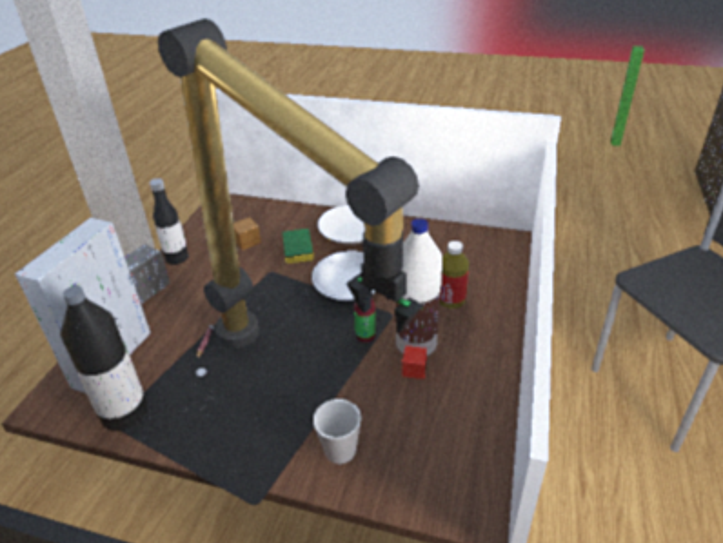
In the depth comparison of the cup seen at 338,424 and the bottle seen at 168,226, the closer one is the cup.
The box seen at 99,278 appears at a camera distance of 113 cm.
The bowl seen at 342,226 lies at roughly 161 cm from the camera.
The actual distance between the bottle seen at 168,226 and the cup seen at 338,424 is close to 68 cm.
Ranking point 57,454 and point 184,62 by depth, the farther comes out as point 57,454.
